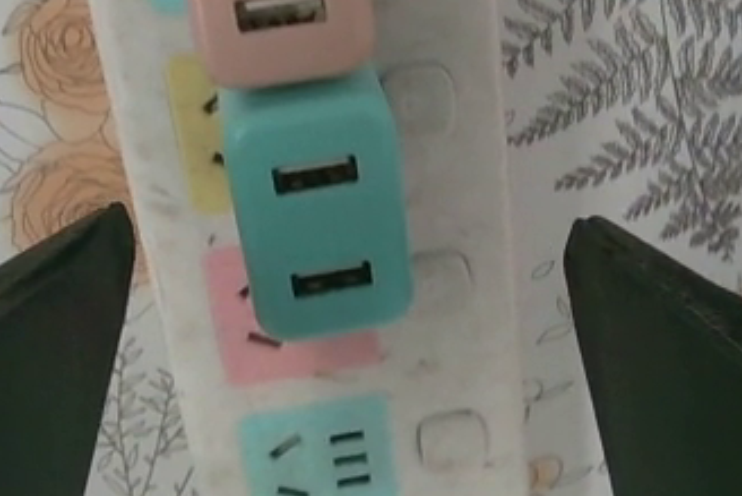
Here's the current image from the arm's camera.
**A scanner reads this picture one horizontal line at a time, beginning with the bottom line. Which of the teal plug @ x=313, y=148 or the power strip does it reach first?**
the power strip

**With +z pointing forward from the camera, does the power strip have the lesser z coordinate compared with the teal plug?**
no

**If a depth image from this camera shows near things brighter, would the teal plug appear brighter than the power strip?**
yes

